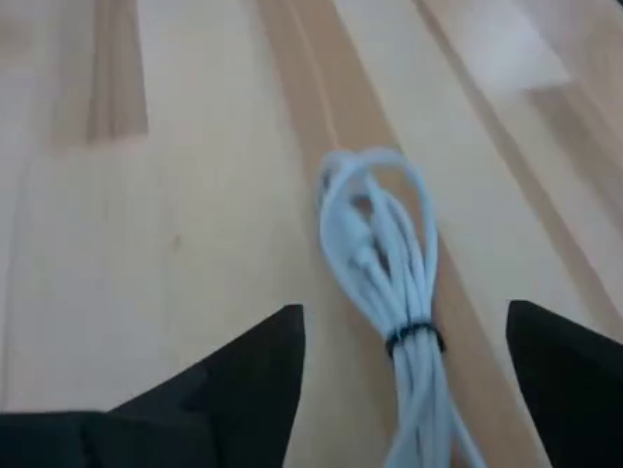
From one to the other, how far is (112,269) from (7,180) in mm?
55

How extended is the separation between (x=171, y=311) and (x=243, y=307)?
2.0 centimetres

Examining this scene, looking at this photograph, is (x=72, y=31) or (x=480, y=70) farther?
(x=72, y=31)

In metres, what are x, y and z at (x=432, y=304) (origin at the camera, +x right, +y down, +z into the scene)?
(0.036, 0.021, 0.130)

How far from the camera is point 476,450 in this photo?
10.8cm

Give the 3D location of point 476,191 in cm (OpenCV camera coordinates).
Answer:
(5.6, -1.4, 15.1)

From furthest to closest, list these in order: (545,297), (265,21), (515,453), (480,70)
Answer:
(265,21)
(480,70)
(545,297)
(515,453)

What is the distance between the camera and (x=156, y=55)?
0.20 meters

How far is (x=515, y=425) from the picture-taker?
0.11 metres

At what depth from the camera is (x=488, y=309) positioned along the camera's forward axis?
0.420 ft

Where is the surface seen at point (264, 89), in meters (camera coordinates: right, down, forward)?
(-0.018, -0.057, 0.183)

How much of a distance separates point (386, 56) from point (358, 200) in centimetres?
8.0

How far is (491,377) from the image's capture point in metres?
0.12

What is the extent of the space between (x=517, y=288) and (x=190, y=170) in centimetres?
11.5

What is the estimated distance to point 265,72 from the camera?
0.19 m

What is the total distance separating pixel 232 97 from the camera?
18.2 cm

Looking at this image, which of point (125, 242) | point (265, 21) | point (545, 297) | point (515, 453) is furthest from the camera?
point (265, 21)

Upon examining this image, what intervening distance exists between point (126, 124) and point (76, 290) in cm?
6.7

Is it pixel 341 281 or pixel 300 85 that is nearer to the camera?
pixel 341 281

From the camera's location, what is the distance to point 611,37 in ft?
0.63

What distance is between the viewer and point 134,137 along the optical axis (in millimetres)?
173

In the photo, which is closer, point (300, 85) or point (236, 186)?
point (236, 186)

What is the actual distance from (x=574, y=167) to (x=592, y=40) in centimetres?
8.0
